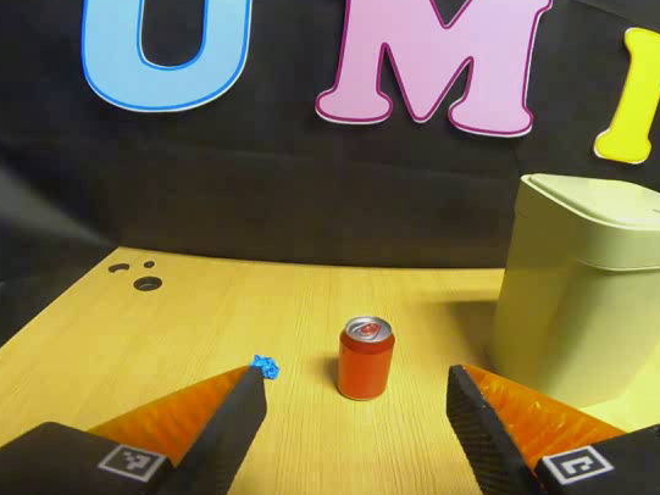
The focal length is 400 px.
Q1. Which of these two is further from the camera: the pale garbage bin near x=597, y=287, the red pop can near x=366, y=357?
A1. the red pop can

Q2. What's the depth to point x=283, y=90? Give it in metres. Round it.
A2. About 0.56 metres.

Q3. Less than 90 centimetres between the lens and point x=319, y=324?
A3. yes

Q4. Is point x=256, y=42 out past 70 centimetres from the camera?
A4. no

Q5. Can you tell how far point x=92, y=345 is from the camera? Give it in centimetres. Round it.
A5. That's 48 centimetres.

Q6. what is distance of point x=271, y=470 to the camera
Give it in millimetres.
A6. The depth is 335 millimetres.

